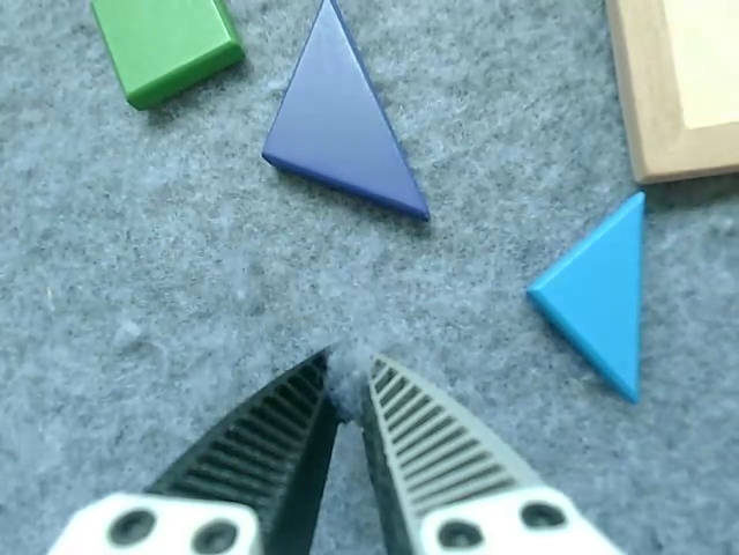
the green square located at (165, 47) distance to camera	14 centimetres
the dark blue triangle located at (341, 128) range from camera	13 centimetres
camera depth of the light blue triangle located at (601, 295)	12 centimetres
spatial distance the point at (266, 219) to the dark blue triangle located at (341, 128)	3 centimetres
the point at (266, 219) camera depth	14 centimetres
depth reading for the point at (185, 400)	14 centimetres
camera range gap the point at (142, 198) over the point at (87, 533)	8 centimetres
